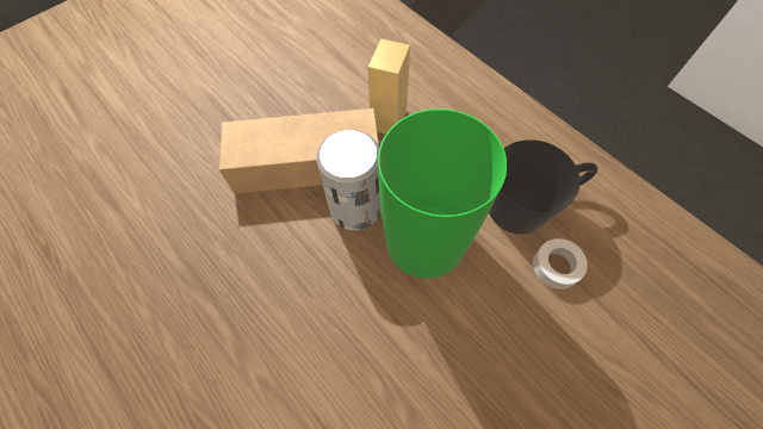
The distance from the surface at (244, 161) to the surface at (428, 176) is 217 mm.
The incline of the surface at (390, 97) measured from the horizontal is 90°.
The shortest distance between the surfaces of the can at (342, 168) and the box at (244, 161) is 5 mm.
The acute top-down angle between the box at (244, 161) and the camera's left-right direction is 6°.
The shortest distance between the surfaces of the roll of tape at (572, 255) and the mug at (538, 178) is 19 mm.
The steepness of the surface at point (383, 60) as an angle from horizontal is 0°.
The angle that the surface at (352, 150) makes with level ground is 0°.
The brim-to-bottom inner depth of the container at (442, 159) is 173 mm.
